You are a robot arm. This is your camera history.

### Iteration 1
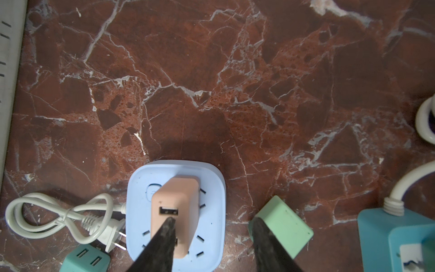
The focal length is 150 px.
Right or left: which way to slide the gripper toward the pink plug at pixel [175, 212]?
left

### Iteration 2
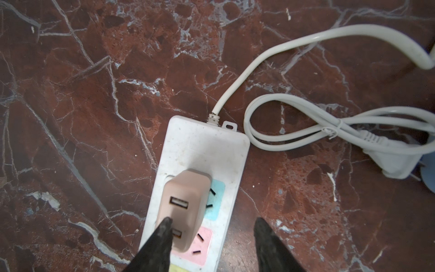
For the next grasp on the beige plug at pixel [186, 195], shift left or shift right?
left

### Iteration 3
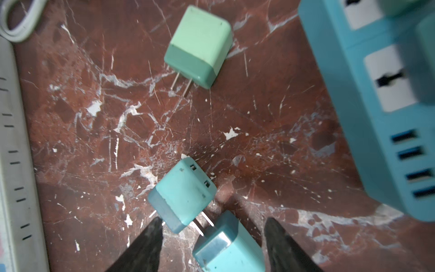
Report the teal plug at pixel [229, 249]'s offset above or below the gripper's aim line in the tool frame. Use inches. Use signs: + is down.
1.4

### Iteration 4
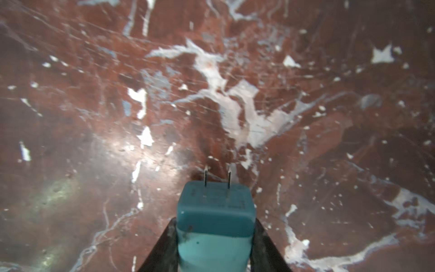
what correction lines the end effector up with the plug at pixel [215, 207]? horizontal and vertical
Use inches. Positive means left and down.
(-0.1, -0.9)
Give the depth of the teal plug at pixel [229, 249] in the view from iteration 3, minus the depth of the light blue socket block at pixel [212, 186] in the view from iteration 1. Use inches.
-1.1
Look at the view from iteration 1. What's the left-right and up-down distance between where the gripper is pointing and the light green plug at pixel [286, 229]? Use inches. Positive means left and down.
(-2.8, 1.9)
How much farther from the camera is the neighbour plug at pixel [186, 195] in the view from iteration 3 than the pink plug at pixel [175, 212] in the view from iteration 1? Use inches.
0.9
